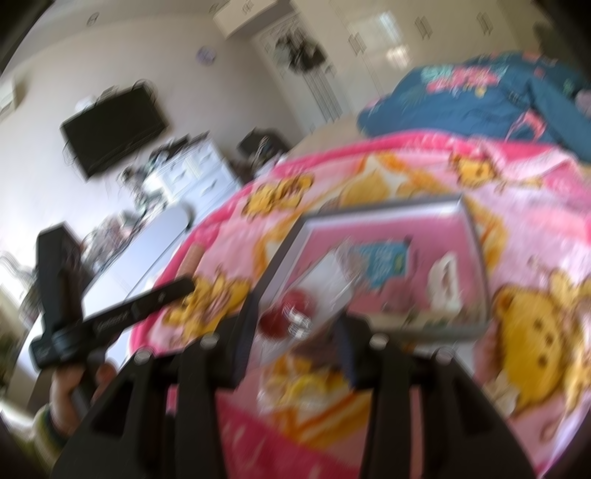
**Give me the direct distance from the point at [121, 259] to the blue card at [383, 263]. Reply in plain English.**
As the crow flies, the point at [121, 259] to the blue card at [383, 263] is 1209 mm.

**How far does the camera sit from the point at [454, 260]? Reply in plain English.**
Relative to the camera, the point at [454, 260] sits at a depth of 216 mm.

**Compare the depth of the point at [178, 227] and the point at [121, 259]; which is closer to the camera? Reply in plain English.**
Between the point at [178, 227] and the point at [121, 259], the lens is nearest to the point at [121, 259].

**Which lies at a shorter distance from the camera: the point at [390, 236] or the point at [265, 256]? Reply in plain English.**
Between the point at [390, 236] and the point at [265, 256], the one that comes first in depth is the point at [390, 236].

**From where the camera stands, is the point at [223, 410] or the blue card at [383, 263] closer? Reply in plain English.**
Depth-wise, of the point at [223, 410] and the blue card at [383, 263], the nearer is the point at [223, 410].

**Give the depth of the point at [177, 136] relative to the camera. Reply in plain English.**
In this image, the depth of the point at [177, 136] is roughly 1582 mm.

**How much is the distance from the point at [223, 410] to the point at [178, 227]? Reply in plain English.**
Measured point to point, the point at [223, 410] and the point at [178, 227] are 1235 mm apart.

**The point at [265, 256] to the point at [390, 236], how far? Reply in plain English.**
distance from the point at [265, 256] to the point at [390, 236] is roughly 243 mm

